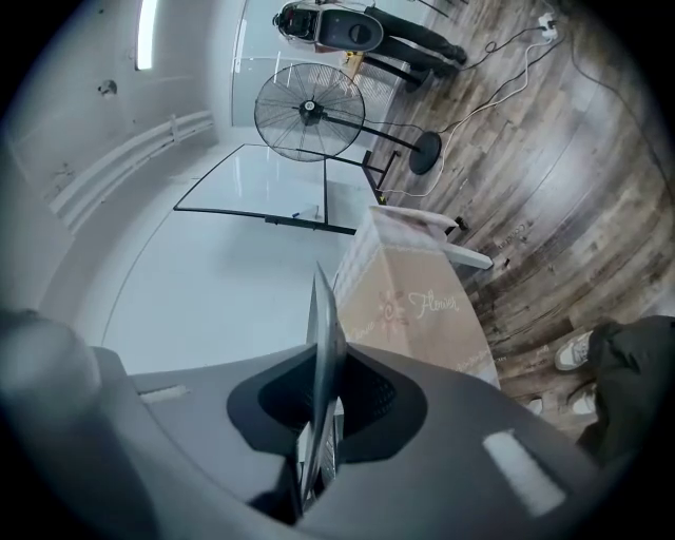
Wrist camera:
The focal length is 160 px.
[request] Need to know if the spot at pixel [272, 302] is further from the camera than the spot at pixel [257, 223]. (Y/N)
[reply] N.
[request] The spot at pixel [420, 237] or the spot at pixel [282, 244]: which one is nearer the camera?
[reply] The spot at pixel [420, 237].
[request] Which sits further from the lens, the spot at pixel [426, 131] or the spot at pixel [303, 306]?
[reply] The spot at pixel [426, 131].
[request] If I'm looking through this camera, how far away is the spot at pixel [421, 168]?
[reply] Approximately 116.4 cm.
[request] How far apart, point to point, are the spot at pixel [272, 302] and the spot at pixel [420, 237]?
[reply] Approximately 76.0 cm.
